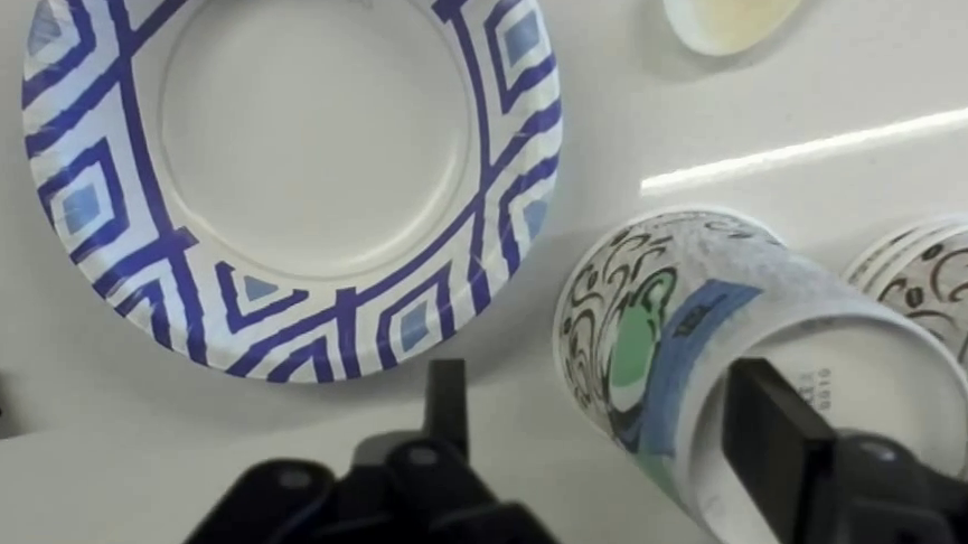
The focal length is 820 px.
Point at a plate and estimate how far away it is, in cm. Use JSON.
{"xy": [294, 88], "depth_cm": 25.9}
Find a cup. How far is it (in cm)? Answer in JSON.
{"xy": [693, 296], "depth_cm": 19.9}
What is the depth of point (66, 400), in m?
0.280
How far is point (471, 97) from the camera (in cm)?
25.8
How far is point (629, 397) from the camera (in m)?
0.207
